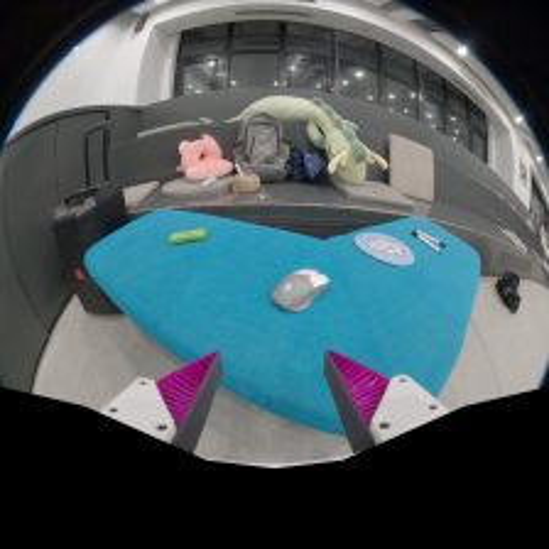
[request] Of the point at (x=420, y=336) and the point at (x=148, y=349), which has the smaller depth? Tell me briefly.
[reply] Should be the point at (x=420, y=336).
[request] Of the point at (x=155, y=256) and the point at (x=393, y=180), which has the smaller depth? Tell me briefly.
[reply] Should be the point at (x=155, y=256).
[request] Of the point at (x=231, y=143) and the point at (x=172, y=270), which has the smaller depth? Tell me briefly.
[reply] Should be the point at (x=172, y=270).
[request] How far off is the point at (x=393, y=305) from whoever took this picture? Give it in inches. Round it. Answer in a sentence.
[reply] The camera is 15 inches from the point at (x=393, y=305).
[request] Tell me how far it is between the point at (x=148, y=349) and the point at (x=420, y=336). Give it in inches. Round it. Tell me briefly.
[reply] Approximately 36 inches.
